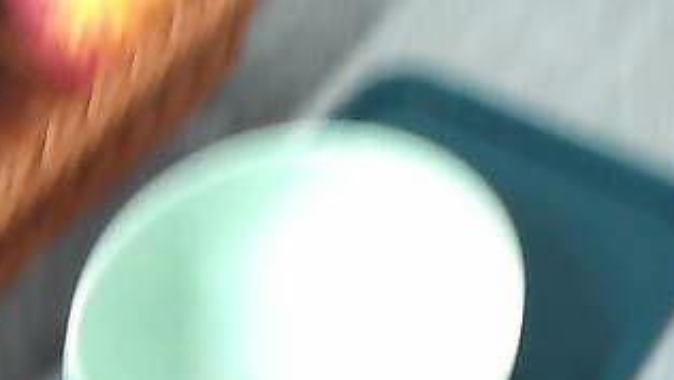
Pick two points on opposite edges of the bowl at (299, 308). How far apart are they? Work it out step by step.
True size ≈ 12.7 cm
Edges: (70, 308), (514, 353)
Apparent size = √((514 − 70)² + (353 − 308)²) = 446 px
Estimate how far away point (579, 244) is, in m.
0.36
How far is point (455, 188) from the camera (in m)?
0.29
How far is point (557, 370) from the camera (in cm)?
33.2
